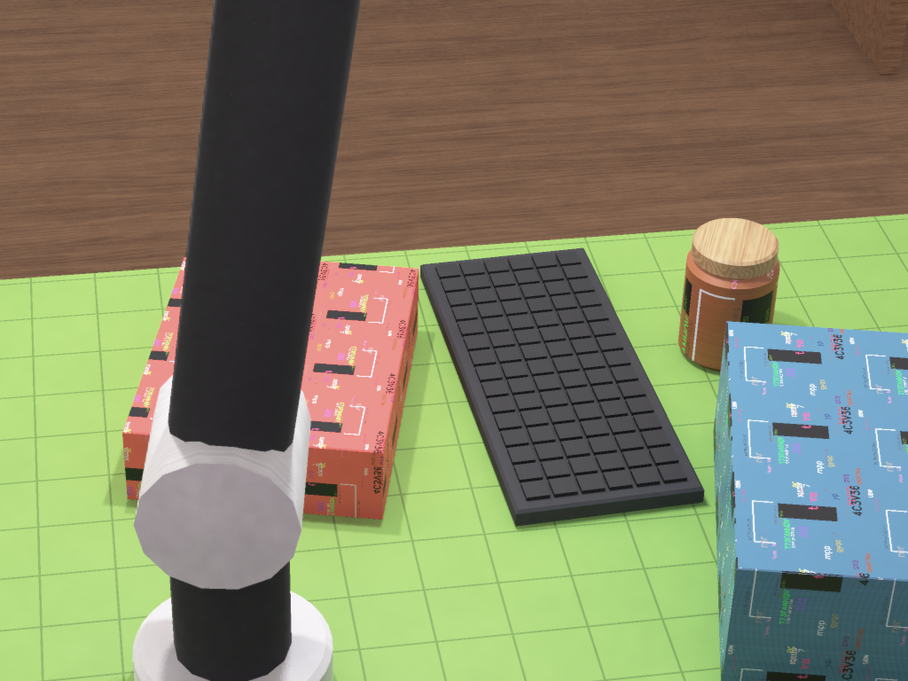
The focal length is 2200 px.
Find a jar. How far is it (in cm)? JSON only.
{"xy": [726, 285], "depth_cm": 155.2}
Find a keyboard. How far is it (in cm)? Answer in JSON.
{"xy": [557, 388], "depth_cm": 155.2}
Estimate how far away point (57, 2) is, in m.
3.887
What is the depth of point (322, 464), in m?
1.431
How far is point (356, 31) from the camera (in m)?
3.826
